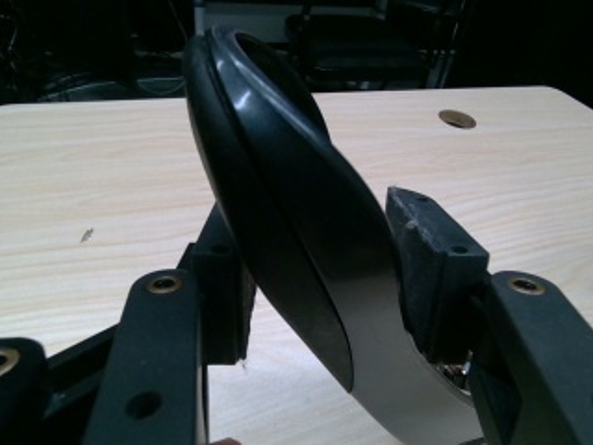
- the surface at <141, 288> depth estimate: 72 mm
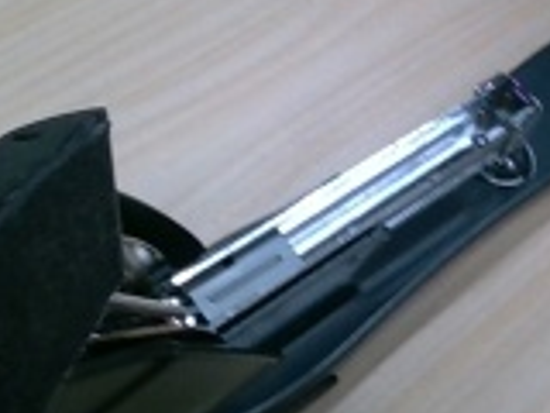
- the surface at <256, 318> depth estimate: 191 mm
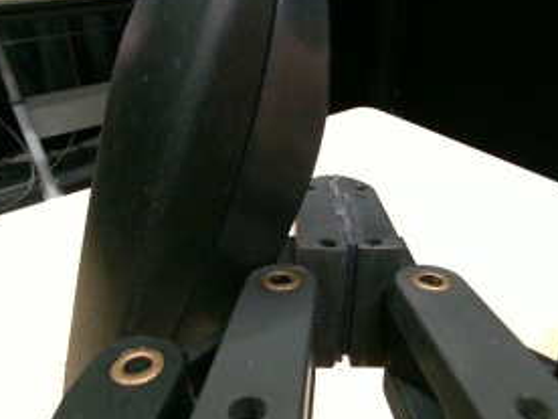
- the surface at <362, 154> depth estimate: 539 mm
